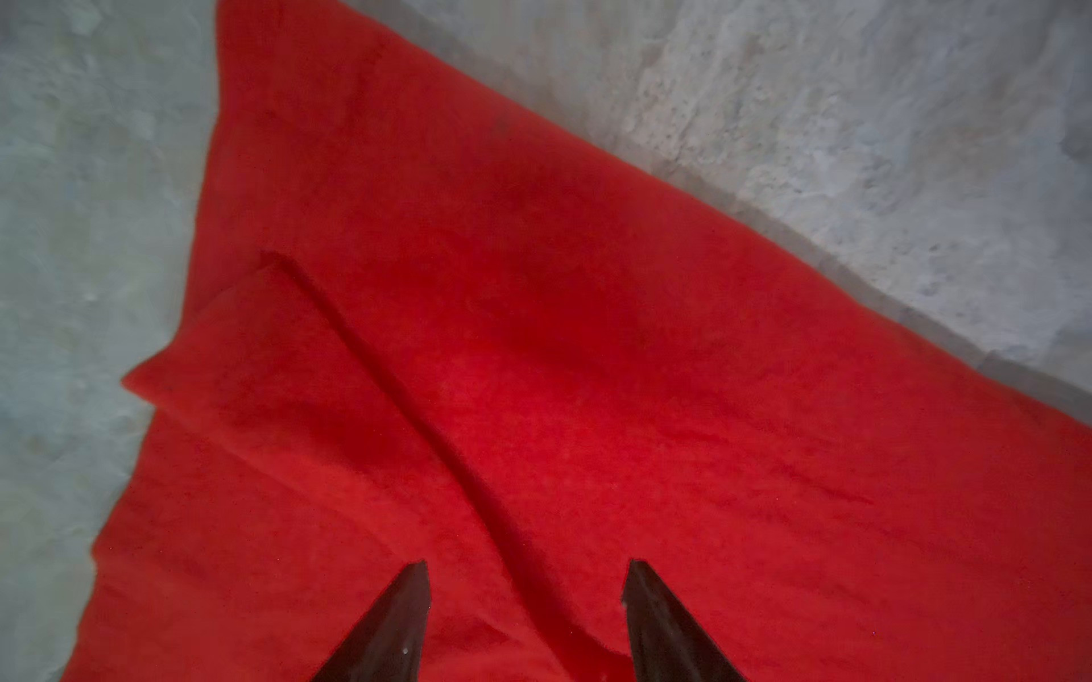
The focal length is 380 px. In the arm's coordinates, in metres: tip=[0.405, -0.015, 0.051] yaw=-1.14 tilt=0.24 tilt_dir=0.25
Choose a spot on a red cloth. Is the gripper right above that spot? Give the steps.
Red cloth: at (531, 383)
Spot straight below the gripper: (522, 485)
Gap right in the image: about 0.003 m
Gap up in the image: about 0.035 m
Image right, in the arm's axes = (cos(yaw), sin(yaw)) = (cos(-1.14), sin(-1.14)) = (0.418, -0.909)
Image up, in the arm's axes = (-sin(yaw), cos(yaw)) = (0.909, 0.418)
Move = gap right * image right + gap up * image up = 0.003 * (0.418, -0.909) + 0.035 * (0.909, 0.418) = (0.033, 0.012) m
Goal = tip + move = (0.405, -0.015) + (0.033, 0.012) = (0.438, -0.003) m
Distance to move = sqrt(0.033^2 + 0.012^2) = 0.035 m
Lined up (within 0.02 m)? 0.035 >= 0.02, so no
